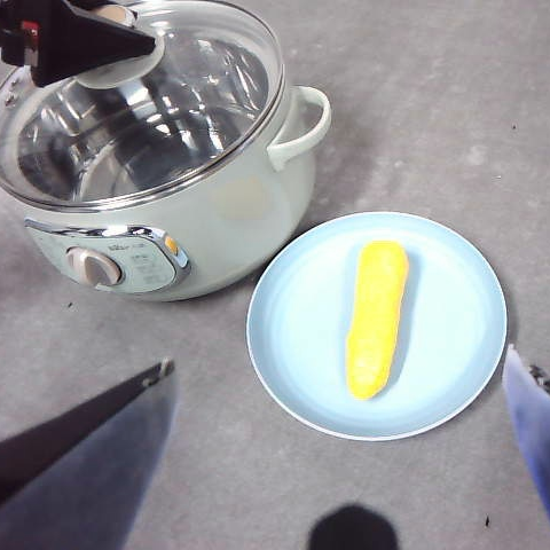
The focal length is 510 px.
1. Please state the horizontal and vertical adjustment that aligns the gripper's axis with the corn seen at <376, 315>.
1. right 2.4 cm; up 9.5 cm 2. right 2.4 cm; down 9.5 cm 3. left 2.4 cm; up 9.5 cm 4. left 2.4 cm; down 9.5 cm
2
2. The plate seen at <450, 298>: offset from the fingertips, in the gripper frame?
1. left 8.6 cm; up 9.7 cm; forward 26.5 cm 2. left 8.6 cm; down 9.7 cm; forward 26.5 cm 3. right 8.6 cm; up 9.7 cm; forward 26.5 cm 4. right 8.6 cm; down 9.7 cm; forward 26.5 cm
4
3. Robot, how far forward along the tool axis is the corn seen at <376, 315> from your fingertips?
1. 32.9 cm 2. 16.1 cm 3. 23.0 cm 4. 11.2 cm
3
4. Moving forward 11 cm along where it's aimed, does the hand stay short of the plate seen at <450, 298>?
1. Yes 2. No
1
